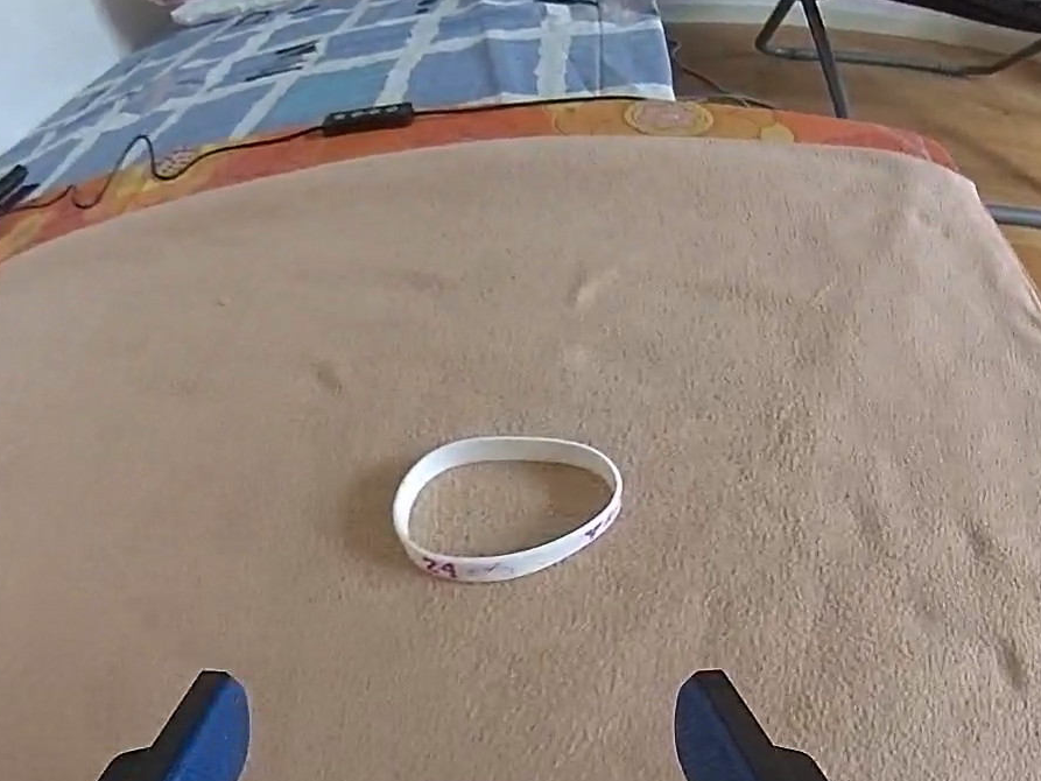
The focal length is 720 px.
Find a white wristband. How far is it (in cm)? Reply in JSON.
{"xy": [473, 450], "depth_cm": 25.5}
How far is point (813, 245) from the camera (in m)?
0.301
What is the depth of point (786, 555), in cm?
21.4
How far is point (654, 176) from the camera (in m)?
0.344
